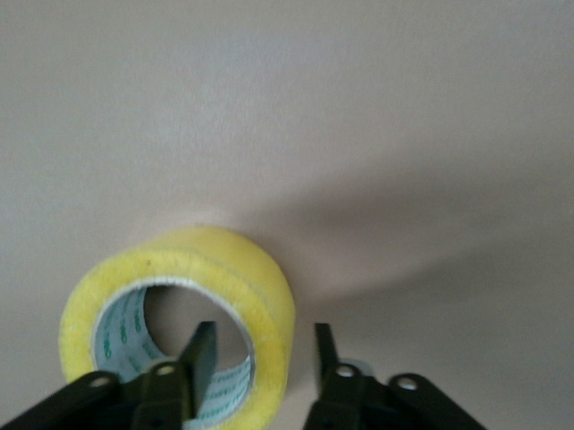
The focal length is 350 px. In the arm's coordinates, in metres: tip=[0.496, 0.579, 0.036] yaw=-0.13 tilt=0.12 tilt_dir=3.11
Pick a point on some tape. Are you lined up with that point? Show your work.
Tape: pixel (212, 262)
Where the gripper would land: (266, 342)
Error right in the picture: about -0.022 m
Error up in the picture: about 0.042 m
Picture right, in the arm's axes = (cos(yaw), sin(yaw)) = (cos(-0.13), sin(-0.13)) = (0.992, -0.130)
Picture up, in the arm's axes = (-sin(yaw), cos(yaw)) = (0.130, 0.992)
Move = error right * picture right + error up * picture up = -0.022 * (0.992, -0.130) + 0.042 * (0.130, 0.992) = (-0.016, 0.045) m
Target = tip + move = (0.496, 0.579) + (-0.016, 0.045) = (0.480, 0.624) m
Length of the move = sqrt((-0.016)^2 + 0.045^2) = 0.048 m
Lined up (within 0.02 m)? 0.048 >= 0.02, so no
